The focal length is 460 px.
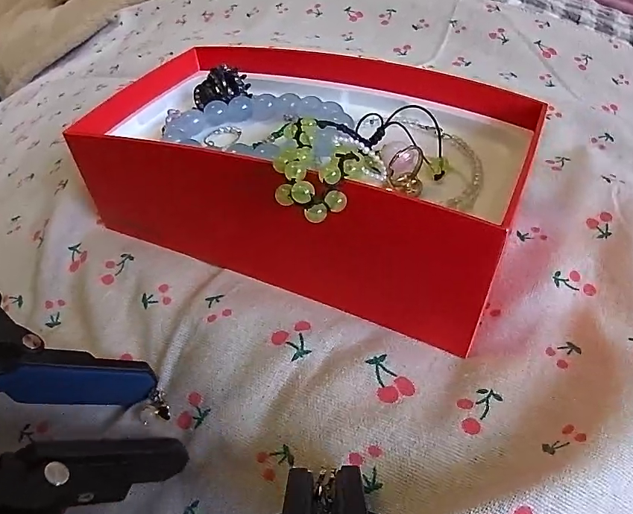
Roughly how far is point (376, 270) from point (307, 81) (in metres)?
0.113

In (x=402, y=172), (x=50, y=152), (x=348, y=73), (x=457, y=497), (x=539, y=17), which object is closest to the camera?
(x=457, y=497)

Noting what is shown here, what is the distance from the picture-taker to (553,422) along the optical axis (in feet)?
0.377

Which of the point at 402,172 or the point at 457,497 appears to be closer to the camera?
the point at 457,497

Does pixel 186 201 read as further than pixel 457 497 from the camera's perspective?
Yes

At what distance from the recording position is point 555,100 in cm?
24.4

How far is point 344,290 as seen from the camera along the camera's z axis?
152 mm

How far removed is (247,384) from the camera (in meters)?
0.143

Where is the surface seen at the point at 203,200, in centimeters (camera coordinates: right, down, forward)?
(-3.9, -2.1, 15.7)

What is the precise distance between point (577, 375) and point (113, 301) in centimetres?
17.4

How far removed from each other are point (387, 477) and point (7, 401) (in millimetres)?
148

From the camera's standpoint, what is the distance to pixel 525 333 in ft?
0.478

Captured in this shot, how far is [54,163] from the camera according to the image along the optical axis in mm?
255

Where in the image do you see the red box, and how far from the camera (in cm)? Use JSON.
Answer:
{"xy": [325, 256], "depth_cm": 14.6}

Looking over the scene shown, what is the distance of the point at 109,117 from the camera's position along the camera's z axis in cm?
19.3

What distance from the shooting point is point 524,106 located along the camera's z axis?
0.541 ft

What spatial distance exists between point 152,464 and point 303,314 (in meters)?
0.071

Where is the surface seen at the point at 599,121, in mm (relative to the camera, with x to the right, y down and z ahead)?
(161, -89, 226)
